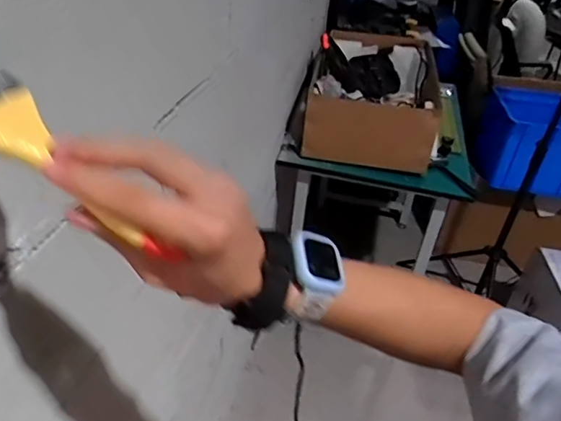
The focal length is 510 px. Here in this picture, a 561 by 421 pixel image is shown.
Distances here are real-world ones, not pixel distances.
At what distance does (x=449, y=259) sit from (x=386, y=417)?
27.70 inches

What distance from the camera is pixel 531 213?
200.8cm

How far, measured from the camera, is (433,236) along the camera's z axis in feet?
5.97

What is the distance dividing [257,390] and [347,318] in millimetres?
1415

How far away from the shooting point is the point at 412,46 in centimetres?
169.8

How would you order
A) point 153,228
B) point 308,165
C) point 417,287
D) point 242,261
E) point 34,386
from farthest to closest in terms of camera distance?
point 308,165, point 34,386, point 417,287, point 242,261, point 153,228

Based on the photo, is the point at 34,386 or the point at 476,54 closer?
the point at 34,386

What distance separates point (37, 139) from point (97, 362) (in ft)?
1.38

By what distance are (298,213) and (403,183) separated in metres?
0.36

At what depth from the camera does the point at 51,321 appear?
48.0 cm

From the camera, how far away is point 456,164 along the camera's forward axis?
5.132ft

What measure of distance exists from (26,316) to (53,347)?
0.07 meters

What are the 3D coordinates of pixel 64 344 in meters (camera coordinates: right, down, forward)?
(-0.220, 0.136, 0.512)

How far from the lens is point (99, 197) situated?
25.4cm

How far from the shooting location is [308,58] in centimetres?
171.3

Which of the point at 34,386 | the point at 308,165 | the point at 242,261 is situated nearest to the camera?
the point at 242,261

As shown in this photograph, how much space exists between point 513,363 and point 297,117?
4.484ft

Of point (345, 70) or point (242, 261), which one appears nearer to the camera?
point (242, 261)

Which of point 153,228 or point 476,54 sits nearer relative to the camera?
point 153,228

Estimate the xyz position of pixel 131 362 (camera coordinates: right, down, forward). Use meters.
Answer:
(-0.447, 0.458, 1.506)

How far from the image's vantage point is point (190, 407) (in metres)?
1.52

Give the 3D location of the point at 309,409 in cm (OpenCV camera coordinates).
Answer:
(9.8, 66.4, 167.1)

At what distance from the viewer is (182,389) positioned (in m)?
1.54
